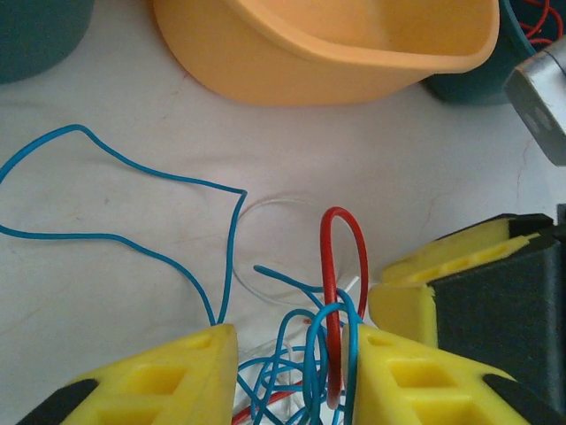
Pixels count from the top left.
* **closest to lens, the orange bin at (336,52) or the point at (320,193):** orange bin at (336,52)
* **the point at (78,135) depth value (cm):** 12.5
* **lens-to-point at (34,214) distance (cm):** 11.5
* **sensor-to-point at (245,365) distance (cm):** 14.2
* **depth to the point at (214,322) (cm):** 13.9
